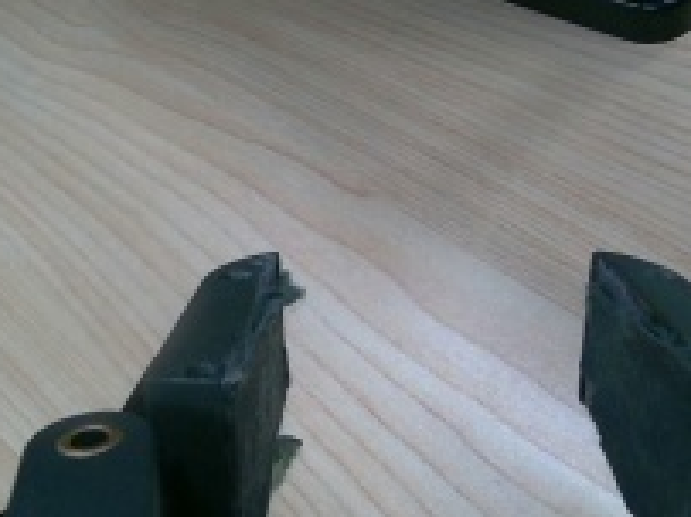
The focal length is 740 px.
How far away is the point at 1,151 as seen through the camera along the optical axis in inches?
10.85

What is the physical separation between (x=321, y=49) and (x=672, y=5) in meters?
0.108

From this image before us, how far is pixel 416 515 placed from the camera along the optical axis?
0.534 ft

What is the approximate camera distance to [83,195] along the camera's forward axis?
0.819 feet

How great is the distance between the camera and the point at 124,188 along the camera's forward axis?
24.5 cm

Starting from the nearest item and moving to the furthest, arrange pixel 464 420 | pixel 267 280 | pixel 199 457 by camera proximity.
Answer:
1. pixel 199 457
2. pixel 267 280
3. pixel 464 420

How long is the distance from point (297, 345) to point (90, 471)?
0.427 feet

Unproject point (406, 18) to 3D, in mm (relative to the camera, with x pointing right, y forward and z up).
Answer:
(20, 241, 78)

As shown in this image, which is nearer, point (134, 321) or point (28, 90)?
point (134, 321)

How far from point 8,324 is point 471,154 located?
0.492ft

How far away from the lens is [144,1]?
29.3 centimetres

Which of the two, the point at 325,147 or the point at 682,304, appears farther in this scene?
the point at 325,147

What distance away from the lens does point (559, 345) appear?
0.561 ft

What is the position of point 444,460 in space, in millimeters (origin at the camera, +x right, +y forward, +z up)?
(22, 166, -46)

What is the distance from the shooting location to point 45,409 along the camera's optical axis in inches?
8.31

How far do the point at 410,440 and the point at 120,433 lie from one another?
111 mm

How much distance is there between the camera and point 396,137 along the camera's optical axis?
0.218 metres

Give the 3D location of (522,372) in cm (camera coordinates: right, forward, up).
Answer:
(4.1, 17.0, -2.7)

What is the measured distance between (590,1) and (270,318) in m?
0.164

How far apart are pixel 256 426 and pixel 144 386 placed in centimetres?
1.4

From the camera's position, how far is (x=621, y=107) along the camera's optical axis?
0.648ft

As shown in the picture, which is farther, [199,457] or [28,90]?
[28,90]

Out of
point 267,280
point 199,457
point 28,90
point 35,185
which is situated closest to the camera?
point 199,457
